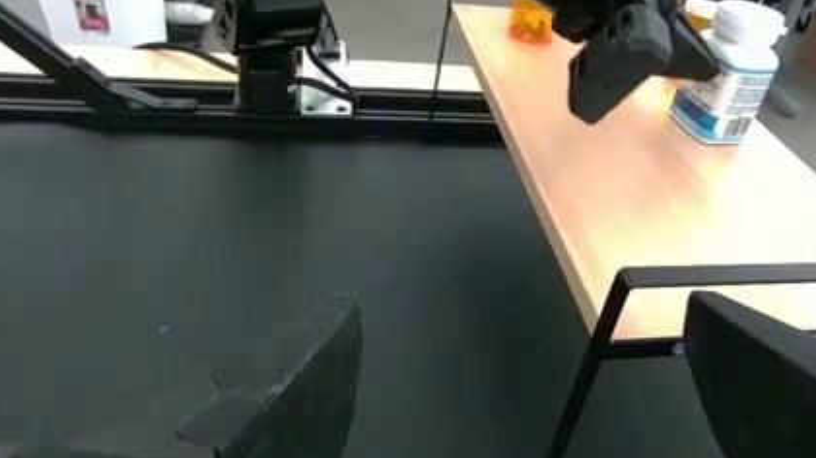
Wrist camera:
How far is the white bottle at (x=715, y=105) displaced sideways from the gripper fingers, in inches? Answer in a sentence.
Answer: Centering the tool tip on the white bottle at (x=715, y=105) calls for a sideways translation of 5.9 in right.
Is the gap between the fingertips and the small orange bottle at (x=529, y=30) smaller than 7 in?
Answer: no
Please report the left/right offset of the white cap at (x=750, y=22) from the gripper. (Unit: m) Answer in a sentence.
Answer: The lateral move that lines the hand up with the white cap at (x=750, y=22) is 0.165 m right.
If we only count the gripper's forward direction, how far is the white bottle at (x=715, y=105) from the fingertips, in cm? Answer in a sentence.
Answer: The white bottle at (x=715, y=105) lies ahead of the gripper tips, along the gripper axis, by 30.1 cm.
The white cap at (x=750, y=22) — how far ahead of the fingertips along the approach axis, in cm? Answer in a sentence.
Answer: Counting only the direction the gripper points, the white cap at (x=750, y=22) is ahead of the jaw tips by 30.0 cm.
